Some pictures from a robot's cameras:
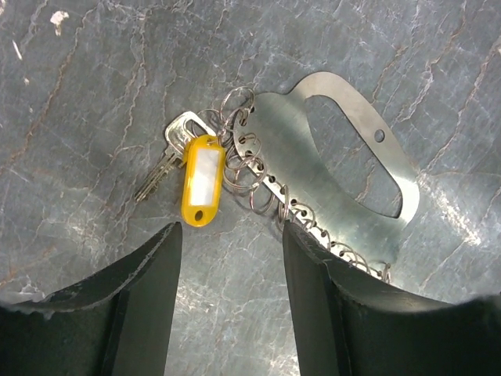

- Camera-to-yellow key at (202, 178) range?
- ~0.174 metres
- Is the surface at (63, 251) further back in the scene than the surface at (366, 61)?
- no
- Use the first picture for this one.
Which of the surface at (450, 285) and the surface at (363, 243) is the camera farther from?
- the surface at (450, 285)
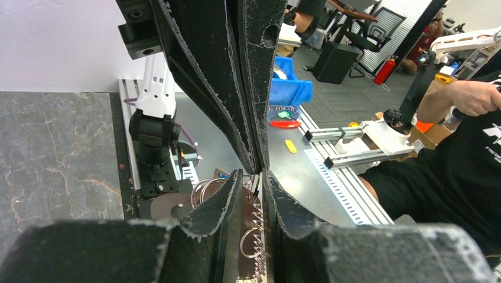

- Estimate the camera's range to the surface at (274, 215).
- ~0.083 metres
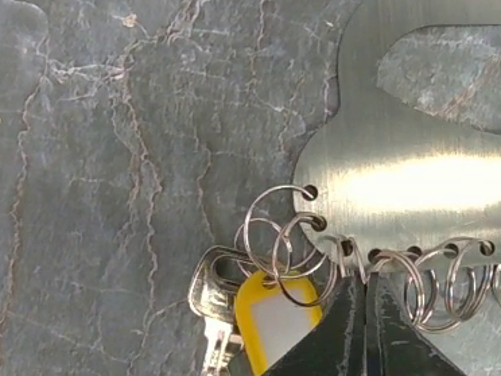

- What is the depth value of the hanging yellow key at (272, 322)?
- ~0.151 metres
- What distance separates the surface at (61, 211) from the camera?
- ~0.165 metres
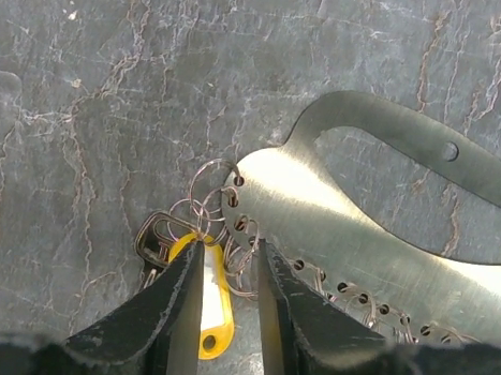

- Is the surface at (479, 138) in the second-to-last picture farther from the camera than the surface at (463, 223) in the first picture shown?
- no
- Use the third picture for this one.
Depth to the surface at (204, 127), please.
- ~0.160 metres
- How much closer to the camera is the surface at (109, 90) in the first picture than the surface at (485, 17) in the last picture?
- 0.037 metres
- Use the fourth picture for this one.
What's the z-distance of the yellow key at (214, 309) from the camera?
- ~0.178 metres
